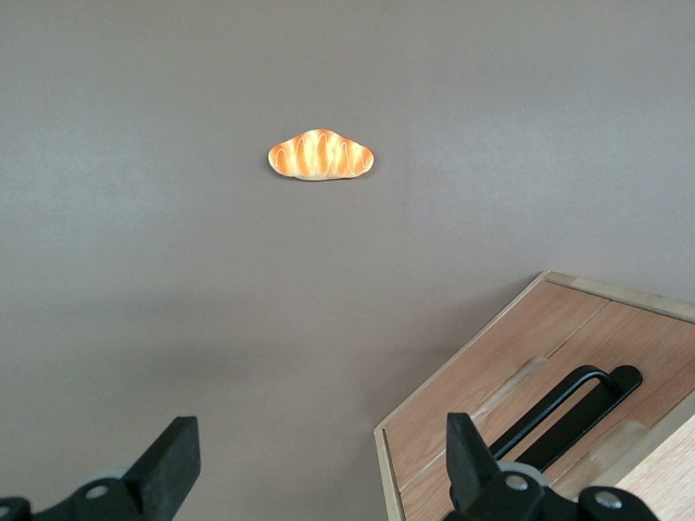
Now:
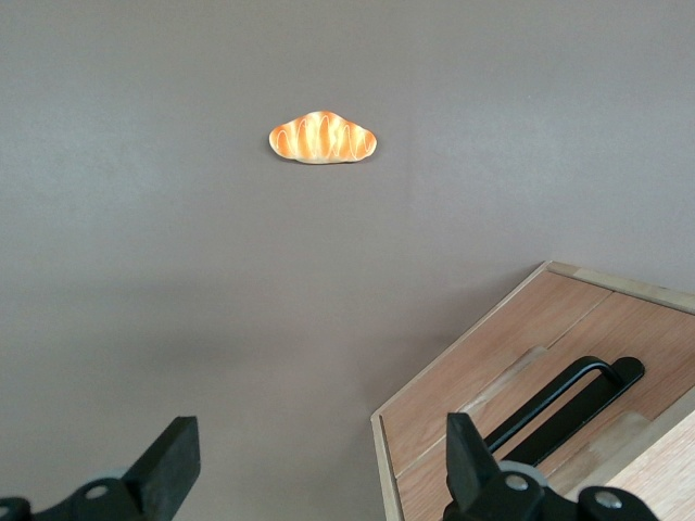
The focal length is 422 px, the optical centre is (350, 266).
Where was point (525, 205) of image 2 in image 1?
[521, 216]
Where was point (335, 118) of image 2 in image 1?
[332, 136]
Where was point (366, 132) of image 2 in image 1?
[363, 149]
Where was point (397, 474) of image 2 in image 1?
[401, 488]
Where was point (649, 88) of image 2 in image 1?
[639, 100]
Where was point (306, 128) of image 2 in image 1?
[304, 146]
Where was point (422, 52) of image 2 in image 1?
[416, 70]
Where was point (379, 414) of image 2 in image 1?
[382, 427]
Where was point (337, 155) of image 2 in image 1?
[335, 172]
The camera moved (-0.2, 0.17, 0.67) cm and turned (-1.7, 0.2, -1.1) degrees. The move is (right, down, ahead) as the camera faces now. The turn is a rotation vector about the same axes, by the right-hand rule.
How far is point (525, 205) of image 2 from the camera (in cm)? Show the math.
Same point in image 1: (521, 216)
Lens distortion: small
Without the rotation = (521, 216) rotated by (1.7, -0.2, 1.1) degrees = (521, 207)
Parallax in x = 521 - 525 = -4 px, too small to triangulate
Depth ≈ 55.6 cm
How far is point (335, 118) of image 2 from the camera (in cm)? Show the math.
Same point in image 1: (332, 136)
Lens distortion: small
Without the rotation = (332, 136) rotated by (1.7, -0.2, 1.1) degrees = (333, 122)
Parallax in y = 122 - 118 = 4 px, too small to triangulate
Depth ≈ 50.2 cm
